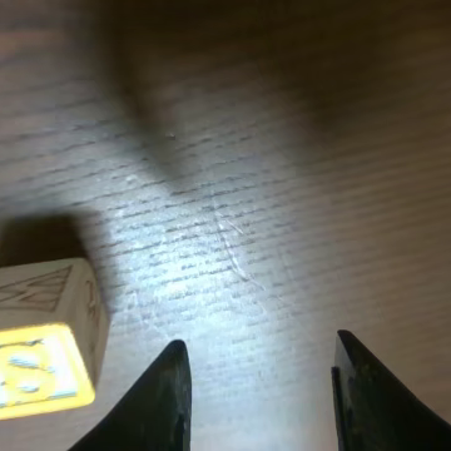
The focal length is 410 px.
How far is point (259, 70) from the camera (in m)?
0.109
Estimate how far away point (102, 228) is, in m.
0.123
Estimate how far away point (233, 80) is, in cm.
10.9
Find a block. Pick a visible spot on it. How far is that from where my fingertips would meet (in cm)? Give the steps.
Where the fingertips would meet: pixel (250, 372), depth ≈ 9.5 cm
Block: pixel (23, 355), depth ≈ 10.1 cm
Ahead = object depth - fingertip depth = 10.1 - 9.5 = 0.6 cm
Right of the fingertips ≈ -5.7 cm
Down from the fingertips ≈ -0.2 cm
Straight-line distance = √(ahead² + right² + down²) = √(0.6² + (-5.7)² + (-0.2)²) = 5.7 cm
